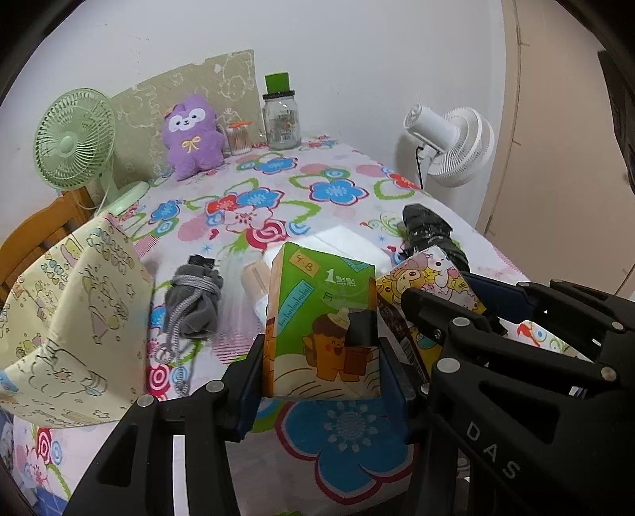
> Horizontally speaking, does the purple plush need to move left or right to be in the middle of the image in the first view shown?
right
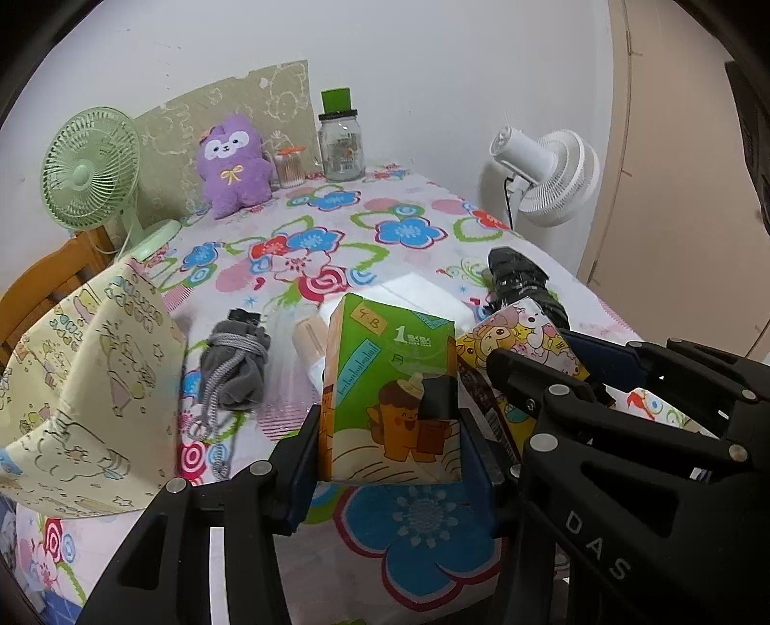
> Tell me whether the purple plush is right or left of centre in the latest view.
left
